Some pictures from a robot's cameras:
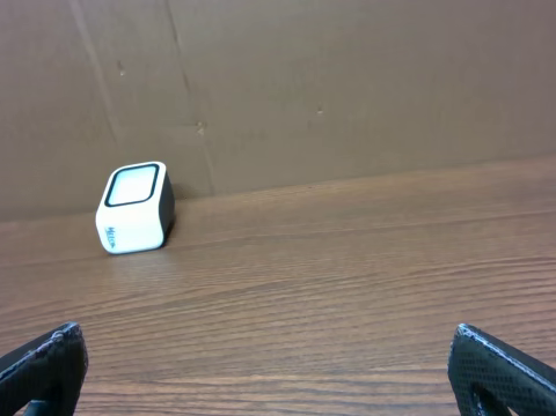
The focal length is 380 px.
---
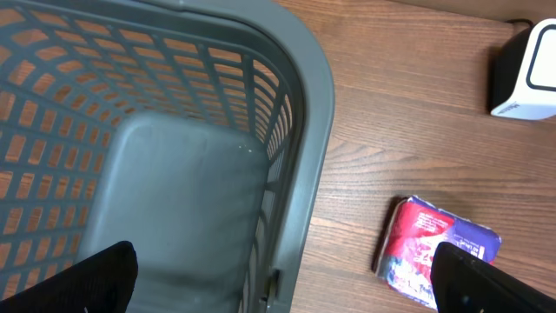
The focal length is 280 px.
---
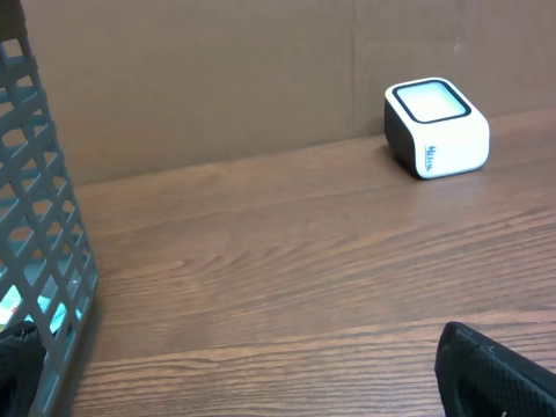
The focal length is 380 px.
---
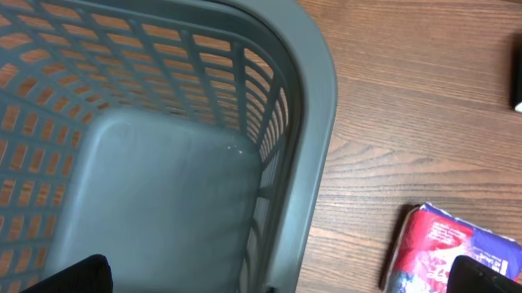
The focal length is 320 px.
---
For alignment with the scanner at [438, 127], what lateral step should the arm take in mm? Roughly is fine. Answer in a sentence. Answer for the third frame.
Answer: Relative to the jaws, the side-to-side position of the scanner at [438, 127] is 241mm right.
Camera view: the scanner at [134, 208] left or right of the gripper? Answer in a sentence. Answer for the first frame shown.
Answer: Aligning the TCP with the scanner at [134, 208] requires a shift to the left.
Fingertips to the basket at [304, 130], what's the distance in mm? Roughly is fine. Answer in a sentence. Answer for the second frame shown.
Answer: The distance from the fingertips to the basket at [304, 130] is 74mm.
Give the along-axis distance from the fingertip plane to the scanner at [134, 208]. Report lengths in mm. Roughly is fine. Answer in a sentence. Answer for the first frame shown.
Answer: The forward offset of the scanner at [134, 208] from the gripper's fingertips along the gripper's axis is 386mm.
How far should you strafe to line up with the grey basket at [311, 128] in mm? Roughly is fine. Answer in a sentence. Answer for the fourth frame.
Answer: Lining my fingers up with the grey basket at [311, 128] takes a sideways move of 18mm right.
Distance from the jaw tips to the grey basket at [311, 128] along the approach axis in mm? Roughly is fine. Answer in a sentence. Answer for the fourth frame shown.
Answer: The approach depth from the fingertips to the grey basket at [311, 128] is about 70mm.
